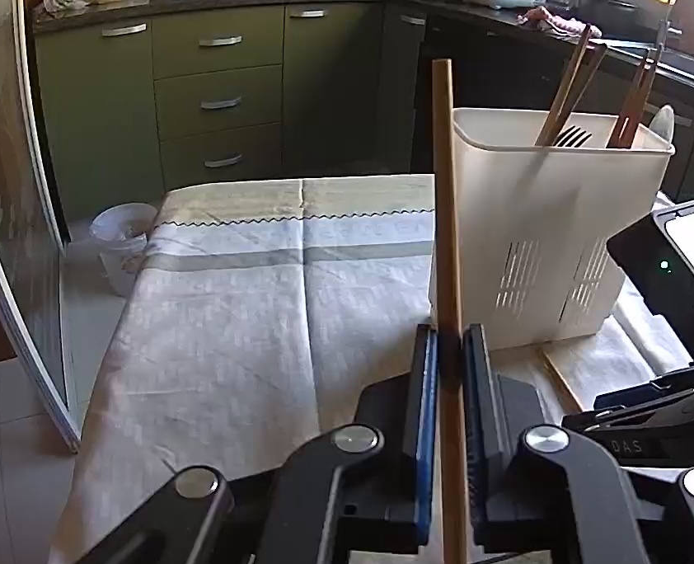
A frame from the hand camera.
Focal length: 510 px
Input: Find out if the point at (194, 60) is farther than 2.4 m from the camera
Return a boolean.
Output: false
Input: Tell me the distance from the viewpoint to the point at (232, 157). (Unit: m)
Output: about 1.79 m
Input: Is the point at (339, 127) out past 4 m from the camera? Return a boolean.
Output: false
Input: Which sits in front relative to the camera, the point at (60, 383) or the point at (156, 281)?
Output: the point at (156, 281)
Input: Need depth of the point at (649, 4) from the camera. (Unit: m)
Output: about 1.25 m
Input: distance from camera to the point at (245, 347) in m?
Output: about 0.35 m
